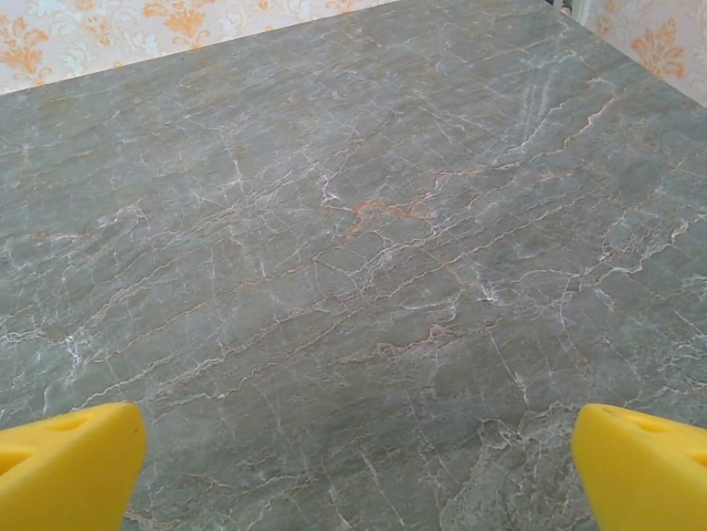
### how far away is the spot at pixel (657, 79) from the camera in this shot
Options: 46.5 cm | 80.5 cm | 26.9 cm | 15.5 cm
26.9 cm

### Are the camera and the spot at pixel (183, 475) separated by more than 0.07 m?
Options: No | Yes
Yes

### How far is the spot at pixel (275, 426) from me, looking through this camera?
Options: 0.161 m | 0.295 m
0.161 m

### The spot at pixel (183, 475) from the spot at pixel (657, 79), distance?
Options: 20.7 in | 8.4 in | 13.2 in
13.2 in

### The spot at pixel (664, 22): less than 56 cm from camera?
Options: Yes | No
Yes

